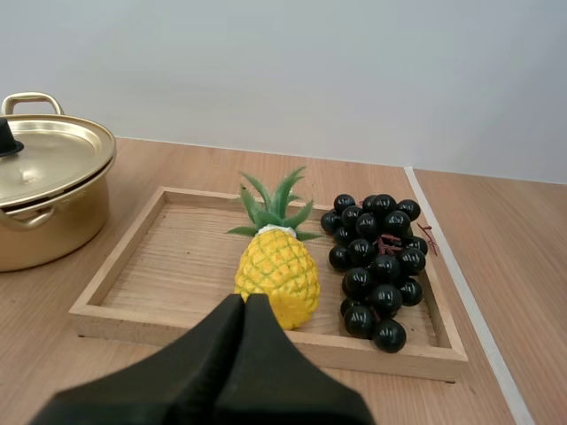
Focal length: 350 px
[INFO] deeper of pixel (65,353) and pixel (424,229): Pixel (424,229).
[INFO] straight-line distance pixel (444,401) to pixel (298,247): 0.136 metres.
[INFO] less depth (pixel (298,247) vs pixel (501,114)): Pixel (298,247).
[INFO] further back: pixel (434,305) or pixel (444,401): Pixel (434,305).
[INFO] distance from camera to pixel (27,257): 0.266 metres.
